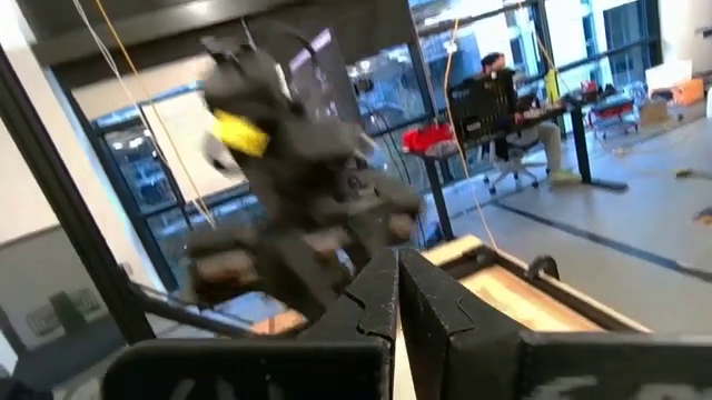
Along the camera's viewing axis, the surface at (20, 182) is 251cm out.
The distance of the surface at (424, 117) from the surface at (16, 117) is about 359cm.
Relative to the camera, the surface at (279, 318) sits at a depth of 89cm.
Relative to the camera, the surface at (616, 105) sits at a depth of 404cm.
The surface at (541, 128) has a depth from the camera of 335cm.
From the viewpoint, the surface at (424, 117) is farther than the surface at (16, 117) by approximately 331cm.
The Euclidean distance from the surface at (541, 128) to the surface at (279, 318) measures 324cm.
